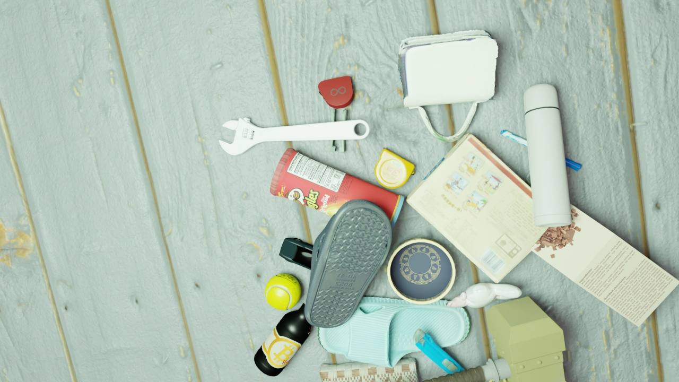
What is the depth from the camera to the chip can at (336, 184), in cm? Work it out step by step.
Edge pixels: (276, 168), (397, 220)
True size across the view ≈ 22.4 cm
Apparent size = √((397 - 276)² + (220 - 168)²) = 132 px
Focal length ≈ 490 px
Distance = focal length × true size / apparent size = 490 × 22.4 / 132 = 83.2 cm
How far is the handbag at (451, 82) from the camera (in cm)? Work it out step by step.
Edge pixels: (448, 33), (448, 142)
True size across the view ≈ 17.9 cm
Apparent size = 142 - 33 = 109 px
Distance = focal length × true size / apparent size = 490 × 17.9 / 109 = 80.5 cm
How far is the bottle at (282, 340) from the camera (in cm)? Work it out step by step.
Edge pixels: (304, 305), (257, 367)
True size across the view ≈ 14.4 cm
Apparent size = √((304 - 257)² + (367 - 305)²) = 78 px
Distance = focal length × true size / apparent size = 490 × 14.4 / 78 = 90.5 cm
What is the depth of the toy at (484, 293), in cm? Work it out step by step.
Edge pixels: (446, 305), (517, 286)
True size across the view ≈ 12.4 cm
Apparent size = √((517 - 446)² + (305 - 286)²) = 73 px
Distance = focal length × true size / apparent size = 490 × 12.4 / 73 = 83.2 cm
